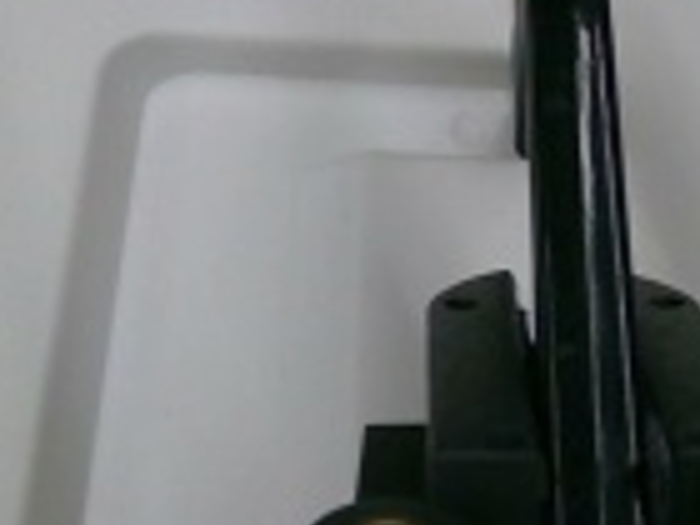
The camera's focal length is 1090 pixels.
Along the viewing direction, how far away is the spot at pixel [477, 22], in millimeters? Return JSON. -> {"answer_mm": 181}
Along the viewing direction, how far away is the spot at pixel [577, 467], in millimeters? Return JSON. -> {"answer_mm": 77}
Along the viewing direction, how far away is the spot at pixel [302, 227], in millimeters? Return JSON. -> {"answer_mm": 171}
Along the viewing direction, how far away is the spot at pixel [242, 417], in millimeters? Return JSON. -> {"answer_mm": 157}
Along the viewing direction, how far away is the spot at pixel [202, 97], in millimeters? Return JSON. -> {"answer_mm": 183}
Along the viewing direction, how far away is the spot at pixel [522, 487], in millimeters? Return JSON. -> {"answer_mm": 74}
